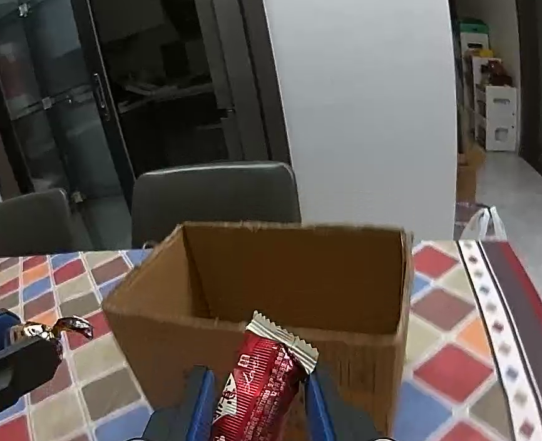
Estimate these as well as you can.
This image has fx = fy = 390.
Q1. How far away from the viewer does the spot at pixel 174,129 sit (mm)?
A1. 2001 mm.

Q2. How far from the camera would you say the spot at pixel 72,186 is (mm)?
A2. 1735 mm.

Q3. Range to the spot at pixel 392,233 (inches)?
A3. 12.7 in.

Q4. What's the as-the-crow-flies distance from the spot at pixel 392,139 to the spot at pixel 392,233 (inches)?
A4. 40.5 in.

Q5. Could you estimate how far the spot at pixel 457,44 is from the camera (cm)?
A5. 322.2 cm.

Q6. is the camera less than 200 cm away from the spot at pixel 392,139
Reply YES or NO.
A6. YES.

